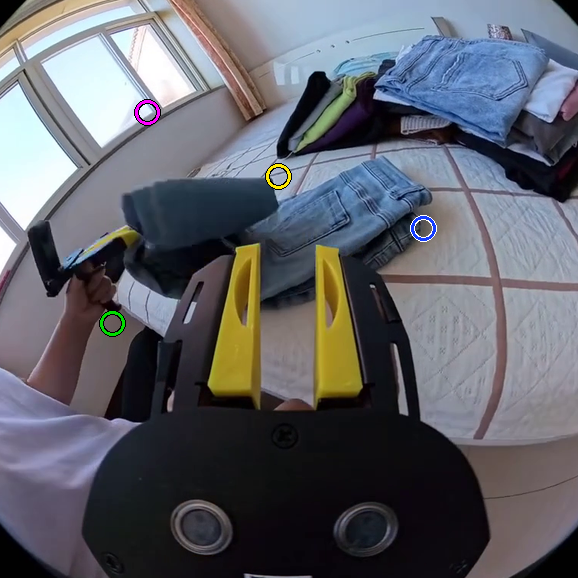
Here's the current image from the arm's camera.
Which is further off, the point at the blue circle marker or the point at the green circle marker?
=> That would be the point at the green circle marker.
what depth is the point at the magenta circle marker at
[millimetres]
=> It's about 1071 millimetres away.
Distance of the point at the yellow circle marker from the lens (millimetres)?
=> Roughly 570 millimetres.
